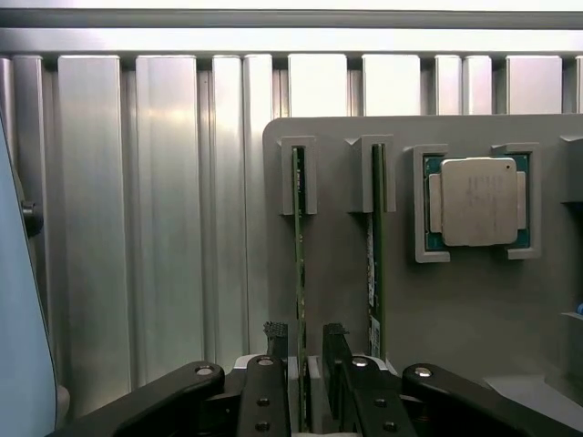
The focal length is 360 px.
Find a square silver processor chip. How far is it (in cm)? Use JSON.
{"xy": [478, 186], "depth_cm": 17.4}
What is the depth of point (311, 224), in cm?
18.4
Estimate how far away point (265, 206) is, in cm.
18.9
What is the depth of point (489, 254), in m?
0.189
